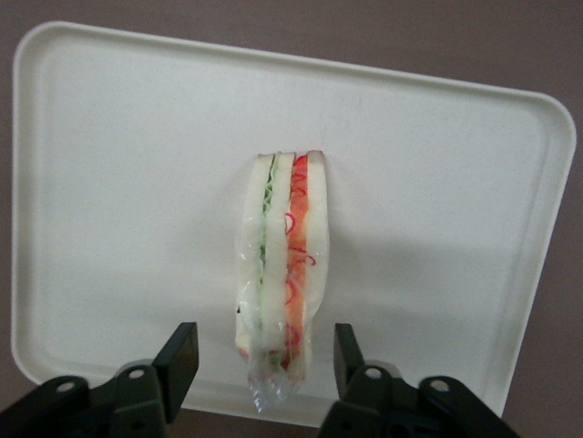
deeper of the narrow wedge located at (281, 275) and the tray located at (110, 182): the tray
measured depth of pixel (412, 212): 25.5 cm
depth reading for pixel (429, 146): 24.7 cm
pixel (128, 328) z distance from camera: 27.1 cm
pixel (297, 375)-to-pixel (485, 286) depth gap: 6.8 cm
